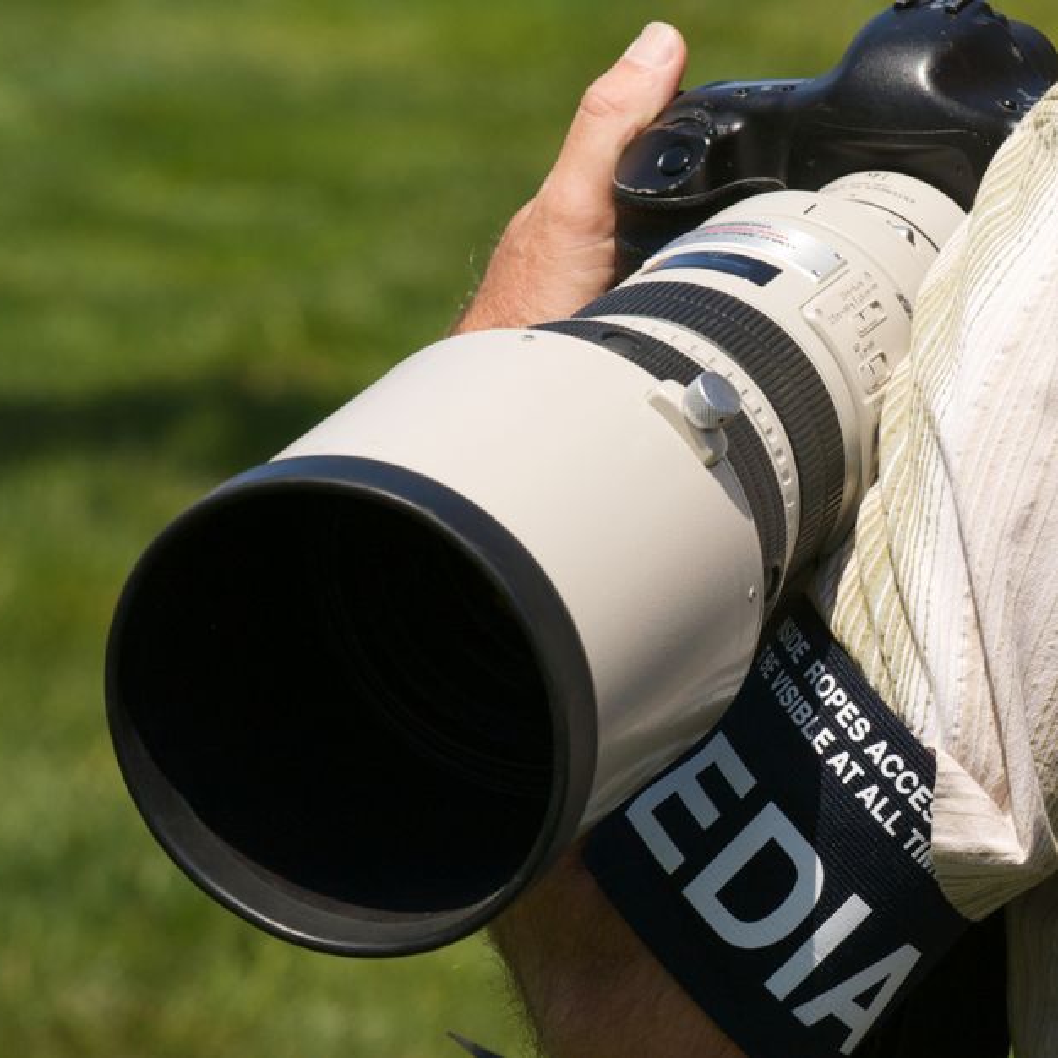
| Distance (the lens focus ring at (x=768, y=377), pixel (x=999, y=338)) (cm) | 9 |
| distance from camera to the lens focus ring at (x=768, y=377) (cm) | 116 |
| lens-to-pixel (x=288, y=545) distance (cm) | 112 |
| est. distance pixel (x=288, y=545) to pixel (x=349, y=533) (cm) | 2 |
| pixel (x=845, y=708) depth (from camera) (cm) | 114 |
